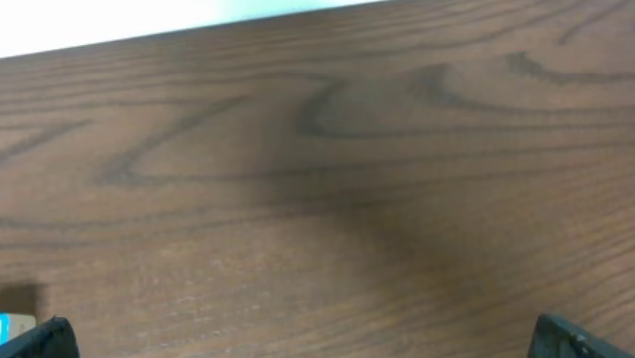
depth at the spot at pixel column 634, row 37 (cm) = 36.8
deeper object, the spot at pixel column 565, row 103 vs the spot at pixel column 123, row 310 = spot at pixel column 565, row 103
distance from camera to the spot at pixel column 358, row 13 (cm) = 35.8
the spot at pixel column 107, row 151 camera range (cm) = 30.5
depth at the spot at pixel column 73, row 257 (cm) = 27.9
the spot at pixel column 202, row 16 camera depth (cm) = 33.4
